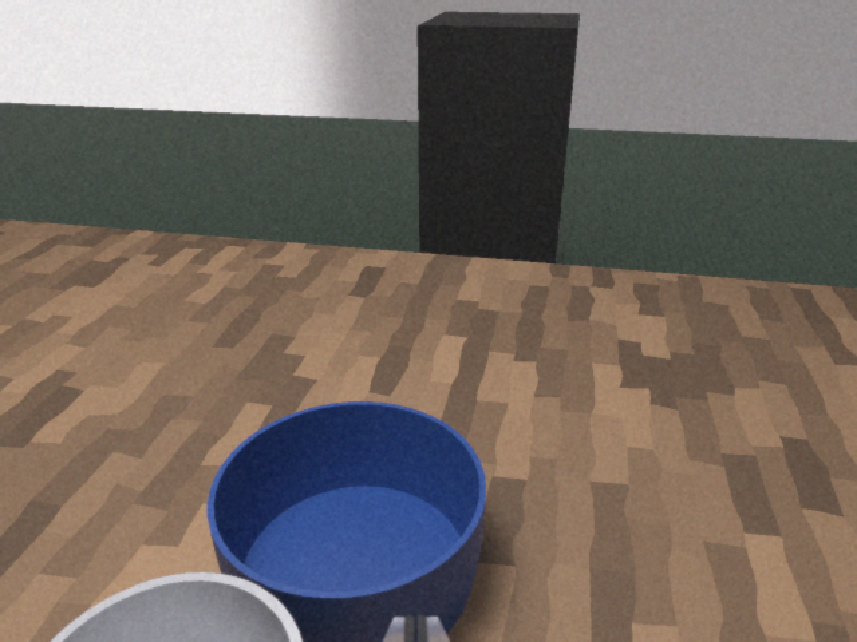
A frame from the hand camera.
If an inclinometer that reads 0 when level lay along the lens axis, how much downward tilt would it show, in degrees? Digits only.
29
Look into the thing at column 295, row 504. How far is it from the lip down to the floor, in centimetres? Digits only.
5.3
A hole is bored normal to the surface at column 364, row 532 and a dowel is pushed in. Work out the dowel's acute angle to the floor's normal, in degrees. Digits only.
0
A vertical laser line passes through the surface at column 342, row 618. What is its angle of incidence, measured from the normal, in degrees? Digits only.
89
